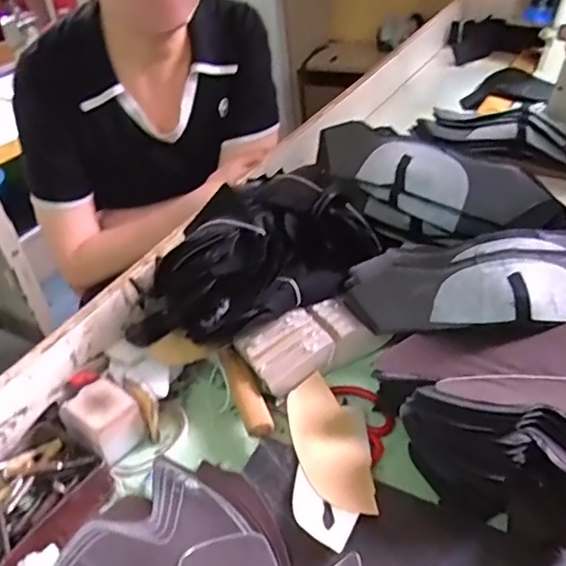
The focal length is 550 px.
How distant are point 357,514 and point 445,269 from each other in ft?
0.837

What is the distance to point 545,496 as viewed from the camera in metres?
0.429

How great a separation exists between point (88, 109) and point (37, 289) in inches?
35.81

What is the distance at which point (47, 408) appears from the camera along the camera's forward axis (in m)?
0.571

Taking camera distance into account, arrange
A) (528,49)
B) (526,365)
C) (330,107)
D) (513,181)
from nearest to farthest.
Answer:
(526,365)
(513,181)
(330,107)
(528,49)

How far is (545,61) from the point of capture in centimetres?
118.7

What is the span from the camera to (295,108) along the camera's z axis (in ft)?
7.425

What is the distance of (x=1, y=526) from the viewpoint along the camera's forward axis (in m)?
0.458

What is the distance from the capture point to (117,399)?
0.530 meters

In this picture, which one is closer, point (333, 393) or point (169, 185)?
point (333, 393)

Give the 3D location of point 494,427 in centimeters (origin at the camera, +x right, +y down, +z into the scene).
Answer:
(16.1, 11.0, 41.5)

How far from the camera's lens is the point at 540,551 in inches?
16.41

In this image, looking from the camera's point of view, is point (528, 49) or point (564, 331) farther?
point (528, 49)

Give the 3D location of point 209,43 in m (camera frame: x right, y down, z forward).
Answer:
(-0.111, -0.362, 0.841)

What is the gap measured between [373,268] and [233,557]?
1.078 ft

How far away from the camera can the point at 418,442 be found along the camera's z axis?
47.8 cm

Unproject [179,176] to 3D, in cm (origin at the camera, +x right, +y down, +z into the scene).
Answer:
(-16.4, -16.8, 87.6)

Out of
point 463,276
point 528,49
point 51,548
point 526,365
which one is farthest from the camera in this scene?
point 528,49

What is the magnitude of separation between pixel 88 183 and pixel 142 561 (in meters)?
0.611

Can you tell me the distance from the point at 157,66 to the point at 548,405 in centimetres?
69.4

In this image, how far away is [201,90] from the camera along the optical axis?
85.5 centimetres

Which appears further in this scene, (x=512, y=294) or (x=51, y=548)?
(x=512, y=294)

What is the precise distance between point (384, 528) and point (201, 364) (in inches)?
11.16
